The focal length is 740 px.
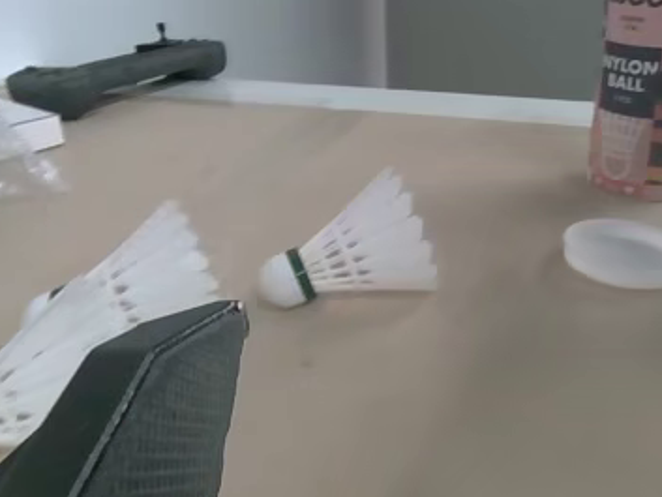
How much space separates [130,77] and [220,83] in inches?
4.21

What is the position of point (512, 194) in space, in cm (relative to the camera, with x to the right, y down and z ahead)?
(11.7, -3.5, 46.8)

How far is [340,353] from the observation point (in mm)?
304

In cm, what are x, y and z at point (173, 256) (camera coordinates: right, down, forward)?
(-6.6, 0.4, 32.7)

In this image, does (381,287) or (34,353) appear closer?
(34,353)

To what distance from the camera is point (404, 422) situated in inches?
10.17

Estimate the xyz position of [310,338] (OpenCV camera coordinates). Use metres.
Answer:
(-0.008, 0.038, 0.316)

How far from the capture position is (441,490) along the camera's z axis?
225 mm

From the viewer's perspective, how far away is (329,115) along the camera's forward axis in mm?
691

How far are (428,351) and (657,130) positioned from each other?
0.794 ft

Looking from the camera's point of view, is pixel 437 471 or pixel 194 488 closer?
pixel 194 488

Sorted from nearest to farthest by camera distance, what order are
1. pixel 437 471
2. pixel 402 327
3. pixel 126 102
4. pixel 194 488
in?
1. pixel 194 488
2. pixel 437 471
3. pixel 402 327
4. pixel 126 102

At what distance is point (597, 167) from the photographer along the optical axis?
0.473 m

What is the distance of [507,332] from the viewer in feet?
1.012

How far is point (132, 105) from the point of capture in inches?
29.92

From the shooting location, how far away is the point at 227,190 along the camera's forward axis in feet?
1.661

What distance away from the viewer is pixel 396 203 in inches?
14.36

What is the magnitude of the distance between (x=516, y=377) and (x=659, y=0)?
0.857 feet

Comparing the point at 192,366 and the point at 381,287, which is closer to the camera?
the point at 192,366

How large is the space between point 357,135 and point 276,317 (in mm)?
309

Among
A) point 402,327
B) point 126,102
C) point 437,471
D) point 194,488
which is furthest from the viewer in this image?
point 126,102

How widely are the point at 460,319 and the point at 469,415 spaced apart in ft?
0.223

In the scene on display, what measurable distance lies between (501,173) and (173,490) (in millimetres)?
457
